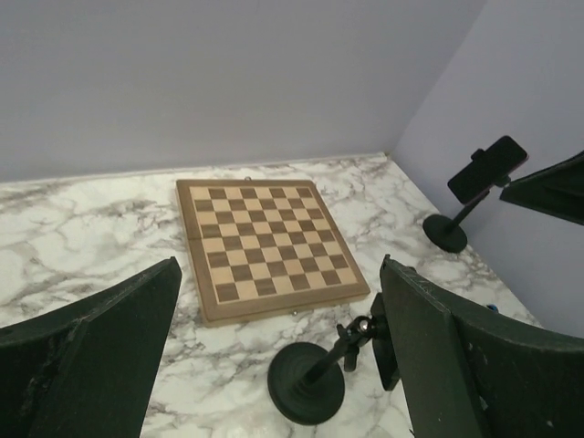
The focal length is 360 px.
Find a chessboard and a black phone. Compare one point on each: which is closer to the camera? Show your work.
Chessboard: at (270, 255), depth ≈ 60.6 cm
Black phone: at (491, 164), depth ≈ 69.4 cm
Compare the depths: 60.6 < 69.4
Closer: chessboard
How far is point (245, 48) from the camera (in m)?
0.594
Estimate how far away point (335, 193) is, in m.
0.823
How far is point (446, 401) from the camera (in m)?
0.086
